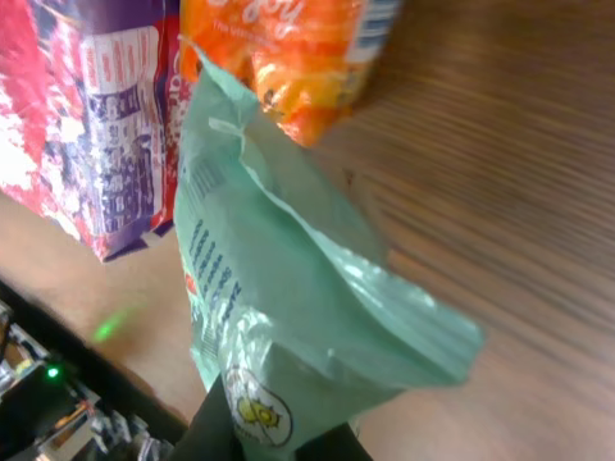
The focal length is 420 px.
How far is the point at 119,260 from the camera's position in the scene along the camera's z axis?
0.28 m

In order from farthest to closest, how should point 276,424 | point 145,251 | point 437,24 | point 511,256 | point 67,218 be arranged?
point 145,251, point 67,218, point 511,256, point 437,24, point 276,424

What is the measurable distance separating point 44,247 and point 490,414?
1.156 ft

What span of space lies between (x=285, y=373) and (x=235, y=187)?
0.120 ft

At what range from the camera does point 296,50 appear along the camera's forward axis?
0.11 metres

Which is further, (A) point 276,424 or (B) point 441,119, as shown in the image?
(B) point 441,119

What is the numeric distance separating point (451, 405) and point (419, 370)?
0.13 m

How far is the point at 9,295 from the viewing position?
0.48 meters

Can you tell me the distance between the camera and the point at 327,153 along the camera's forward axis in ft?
0.48

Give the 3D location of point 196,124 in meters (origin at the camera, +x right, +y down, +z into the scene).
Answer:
(-0.024, -0.023, 0.090)

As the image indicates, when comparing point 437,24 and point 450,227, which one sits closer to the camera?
point 437,24

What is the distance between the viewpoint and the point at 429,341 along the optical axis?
69mm

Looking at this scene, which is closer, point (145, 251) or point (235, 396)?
point (235, 396)

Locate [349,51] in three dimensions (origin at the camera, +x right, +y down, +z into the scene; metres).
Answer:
(0.010, -0.044, 0.103)

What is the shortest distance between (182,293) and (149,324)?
0.08m

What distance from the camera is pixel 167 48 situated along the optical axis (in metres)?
0.12

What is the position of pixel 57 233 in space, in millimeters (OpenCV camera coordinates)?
(-198, 3, 309)

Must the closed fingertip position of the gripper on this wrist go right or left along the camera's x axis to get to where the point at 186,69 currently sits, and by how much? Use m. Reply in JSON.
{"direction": "left", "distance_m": 0.028}

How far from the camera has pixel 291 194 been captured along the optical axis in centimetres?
7.8

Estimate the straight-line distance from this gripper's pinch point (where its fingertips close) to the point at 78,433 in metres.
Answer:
0.45

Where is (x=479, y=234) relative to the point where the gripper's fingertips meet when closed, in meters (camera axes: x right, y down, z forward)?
(0.062, -0.033, 0.040)

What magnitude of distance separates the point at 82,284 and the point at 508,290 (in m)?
0.33

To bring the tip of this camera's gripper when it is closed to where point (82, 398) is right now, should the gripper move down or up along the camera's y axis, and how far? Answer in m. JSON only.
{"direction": "down", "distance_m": 0.150}

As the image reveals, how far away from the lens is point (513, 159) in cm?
11.7

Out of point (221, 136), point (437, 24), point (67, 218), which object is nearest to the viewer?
point (221, 136)

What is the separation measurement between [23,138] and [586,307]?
0.608ft

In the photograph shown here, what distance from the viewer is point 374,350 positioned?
0.07 meters
